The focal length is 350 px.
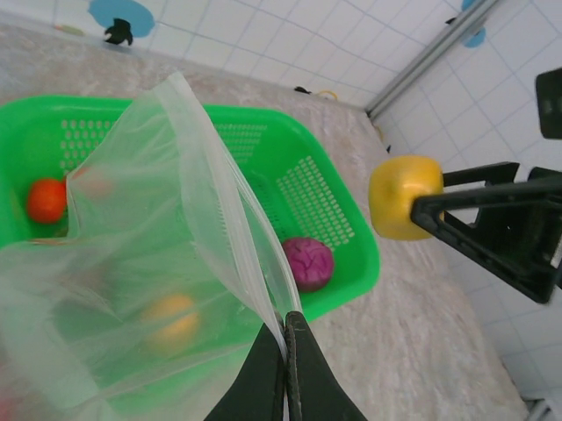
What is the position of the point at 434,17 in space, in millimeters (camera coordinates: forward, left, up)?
(716, -324, 409)

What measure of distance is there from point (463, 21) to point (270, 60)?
42.7 centimetres

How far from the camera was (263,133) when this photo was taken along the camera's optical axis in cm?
47.3

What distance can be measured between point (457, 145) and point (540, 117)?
0.617 meters

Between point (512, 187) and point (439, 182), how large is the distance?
38 mm

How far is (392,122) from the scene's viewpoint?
0.894 m

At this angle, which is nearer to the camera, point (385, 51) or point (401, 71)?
point (385, 51)

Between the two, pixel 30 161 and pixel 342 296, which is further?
pixel 342 296

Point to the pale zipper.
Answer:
(230, 189)

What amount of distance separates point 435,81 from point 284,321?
87.1 cm

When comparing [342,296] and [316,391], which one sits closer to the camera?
[316,391]

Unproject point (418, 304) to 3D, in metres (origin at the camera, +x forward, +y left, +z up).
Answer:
(0.587, -0.237, -0.159)

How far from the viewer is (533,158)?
65.8cm

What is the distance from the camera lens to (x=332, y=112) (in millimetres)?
770

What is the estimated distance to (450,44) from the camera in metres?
0.754

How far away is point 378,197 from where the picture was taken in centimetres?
21.0

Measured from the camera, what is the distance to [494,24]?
703 mm

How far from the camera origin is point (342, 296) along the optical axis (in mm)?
366
